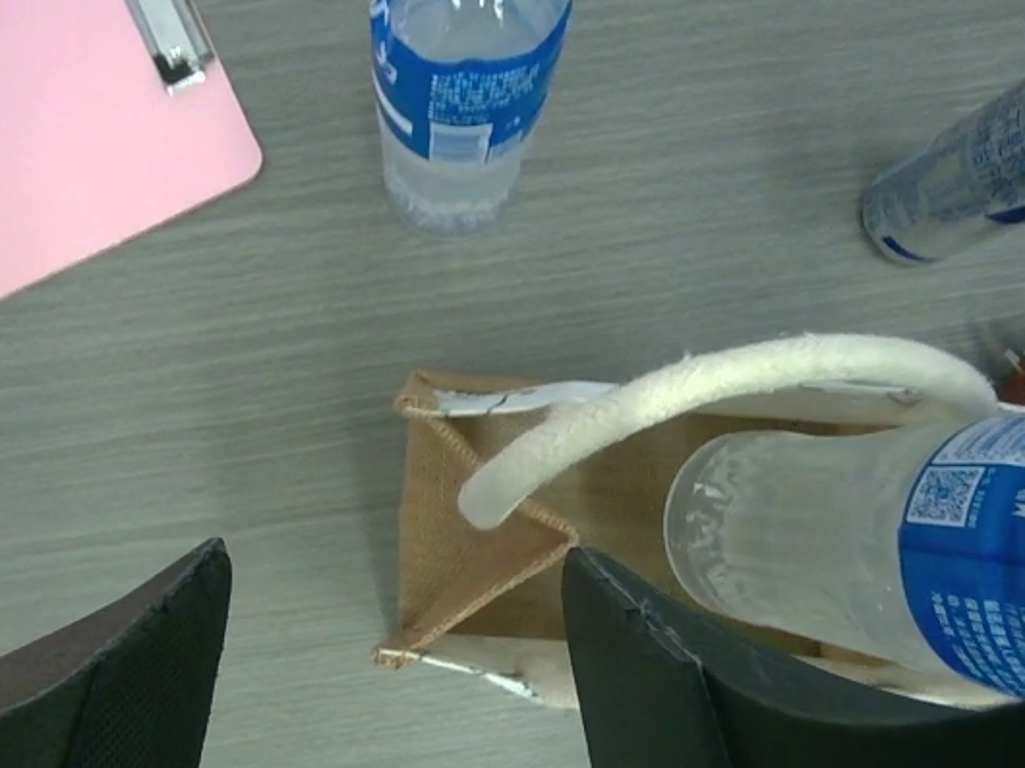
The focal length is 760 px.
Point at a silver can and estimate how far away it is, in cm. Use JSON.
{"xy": [962, 192], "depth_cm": 31.0}
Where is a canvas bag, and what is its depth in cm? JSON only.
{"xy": [523, 472], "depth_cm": 15.8}
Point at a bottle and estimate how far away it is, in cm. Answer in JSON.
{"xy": [463, 66], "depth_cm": 22.0}
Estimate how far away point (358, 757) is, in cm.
37.3
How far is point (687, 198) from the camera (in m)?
0.377
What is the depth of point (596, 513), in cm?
36.2
